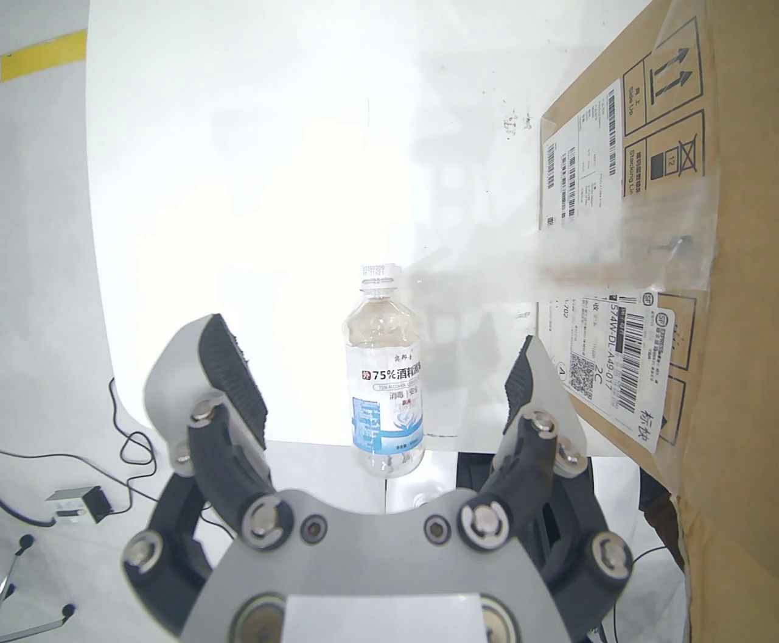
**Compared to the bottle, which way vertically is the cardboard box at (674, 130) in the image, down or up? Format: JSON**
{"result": "up"}

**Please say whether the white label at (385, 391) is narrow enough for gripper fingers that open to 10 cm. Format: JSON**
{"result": true}

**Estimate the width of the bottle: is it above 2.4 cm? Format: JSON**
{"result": true}

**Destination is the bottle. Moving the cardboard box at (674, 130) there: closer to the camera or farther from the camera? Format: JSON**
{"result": "farther"}

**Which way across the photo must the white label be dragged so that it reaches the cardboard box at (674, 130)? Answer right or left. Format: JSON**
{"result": "right"}

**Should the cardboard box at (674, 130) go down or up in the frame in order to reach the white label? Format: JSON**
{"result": "down"}

